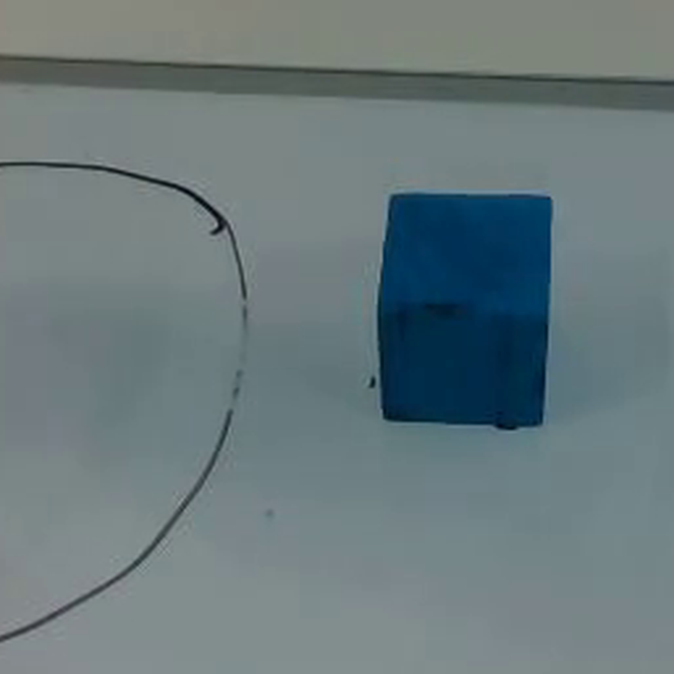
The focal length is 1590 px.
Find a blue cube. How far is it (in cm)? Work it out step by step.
Location: (468, 260)
Edges: (464, 195), (464, 423)
Apparent size = 423 - 195 = 228 px
Actual size ≈ 6.7 cm
Depth = focal length * actual size / apparent size = 1590 * 6.7 / 228 = 46.7 cm
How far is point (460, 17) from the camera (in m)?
0.612
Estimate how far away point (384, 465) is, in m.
0.467
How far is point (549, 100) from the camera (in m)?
0.568
